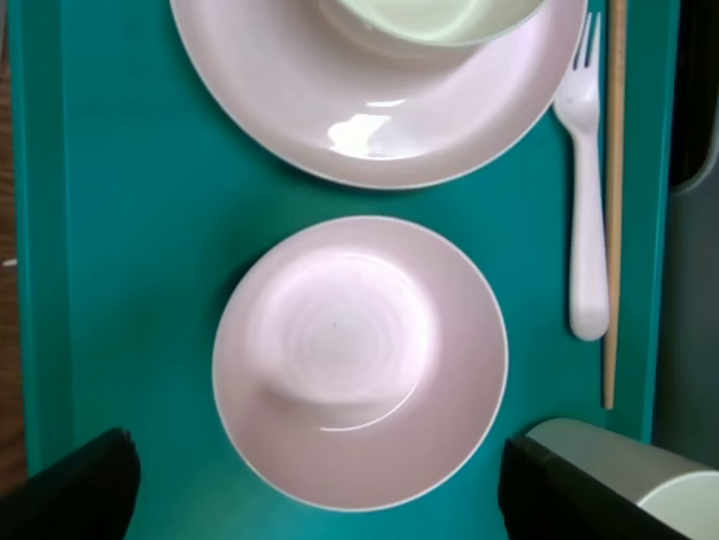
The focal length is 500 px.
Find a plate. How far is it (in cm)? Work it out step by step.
Location: (386, 118)
Edge pixels: (213, 94), (553, 94)
Size in the image = 553 - 213 = 340 px
True size ≈ 15.3 cm
Distance = focal length · true size / size in the image = 500 · 15.3 / 340 = 22.5 cm
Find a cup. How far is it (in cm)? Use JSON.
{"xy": [698, 499], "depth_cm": 18.7}
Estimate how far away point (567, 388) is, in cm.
26.4
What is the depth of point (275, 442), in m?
0.215
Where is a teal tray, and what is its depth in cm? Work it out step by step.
Location: (159, 201)
Edge pixels: (20, 277), (659, 277)
Size in the image = 659 - 20 = 639 px
True size ≈ 30.1 cm
Distance = focal length · true size / size in the image = 500 · 30.1 / 639 = 23.6 cm
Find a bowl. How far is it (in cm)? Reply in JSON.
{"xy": [361, 346], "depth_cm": 24.2}
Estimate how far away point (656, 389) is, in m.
0.264
